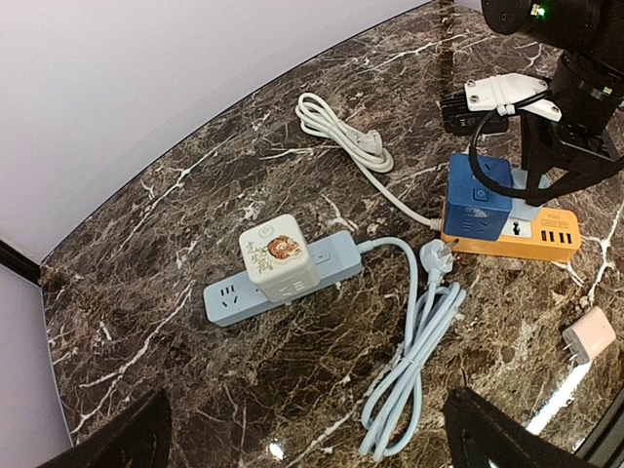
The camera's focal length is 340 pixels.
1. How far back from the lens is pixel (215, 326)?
Roughly 363mm
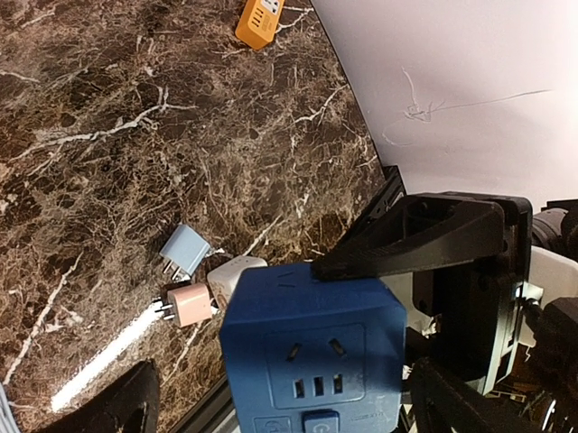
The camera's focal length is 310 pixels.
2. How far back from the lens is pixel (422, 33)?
Roughly 483mm
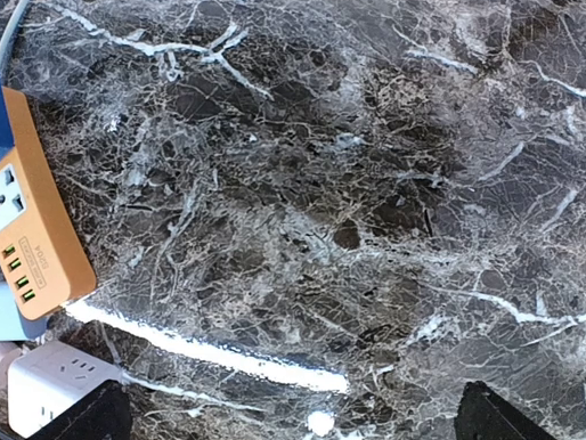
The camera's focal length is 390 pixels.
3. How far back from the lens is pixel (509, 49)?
Roughly 216mm
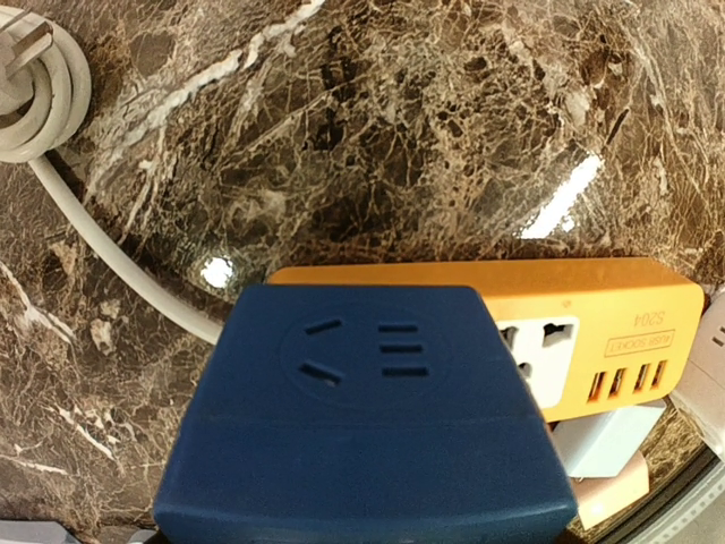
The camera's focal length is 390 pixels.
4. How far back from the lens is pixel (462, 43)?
Roughly 105mm
